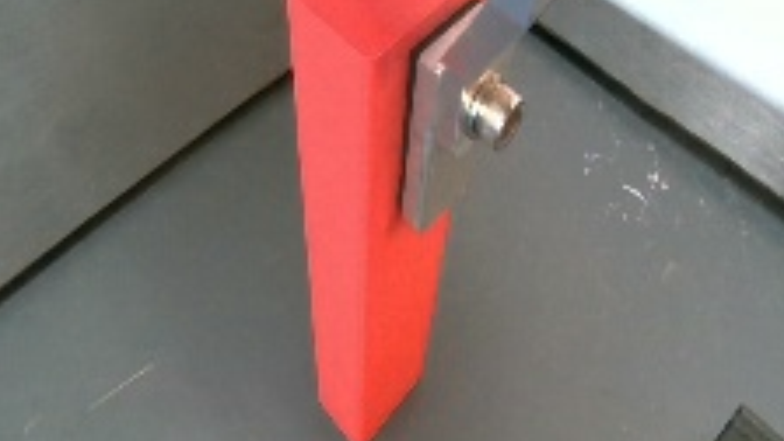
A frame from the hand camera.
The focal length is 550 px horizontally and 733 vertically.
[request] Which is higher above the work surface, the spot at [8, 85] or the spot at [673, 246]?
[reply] It's the spot at [8, 85].
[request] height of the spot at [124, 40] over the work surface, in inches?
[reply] Its height is 1.8 inches.
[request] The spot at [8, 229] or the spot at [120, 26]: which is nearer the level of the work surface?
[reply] It's the spot at [8, 229].
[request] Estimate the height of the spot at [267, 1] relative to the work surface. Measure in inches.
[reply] Its height is 1.2 inches.
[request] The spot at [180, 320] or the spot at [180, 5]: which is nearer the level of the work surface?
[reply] The spot at [180, 320] is lower.
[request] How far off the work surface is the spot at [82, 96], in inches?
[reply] It's 1.5 inches up.
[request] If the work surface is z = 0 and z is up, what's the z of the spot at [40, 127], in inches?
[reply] It's 1.5 inches up.
